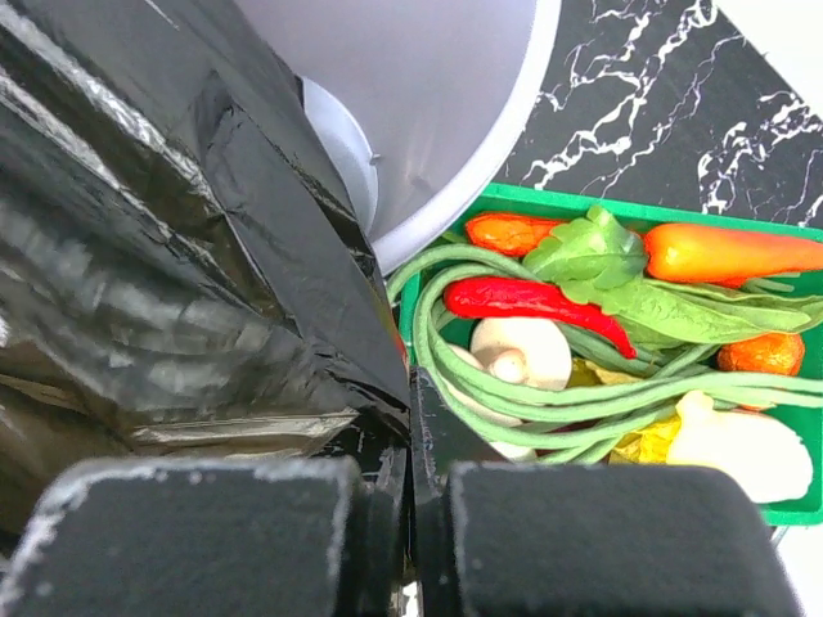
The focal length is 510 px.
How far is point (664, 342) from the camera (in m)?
0.408
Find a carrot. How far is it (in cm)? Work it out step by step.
Position in the image: (687, 253)
Edge pixels: (733, 230), (733, 278)
Apparent size = 278 − 230 = 48 px
Real size ≈ 3.7 cm
Depth = focal length × real size / apparent size = 510 × 3.7 / 48 = 39.3 cm
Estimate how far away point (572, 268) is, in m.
0.383
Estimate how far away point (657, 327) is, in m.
0.387
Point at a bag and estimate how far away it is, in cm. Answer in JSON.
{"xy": [178, 363], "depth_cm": 11.8}
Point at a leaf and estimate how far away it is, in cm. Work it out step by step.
Position in the image: (593, 250)
Edge pixels: (556, 226), (616, 286)
Apparent size = √((616 − 556)² + (286 − 226)²) = 85 px
Real size ≈ 6.3 cm
Depth = focal length × real size / apparent size = 510 × 6.3 / 85 = 37.8 cm
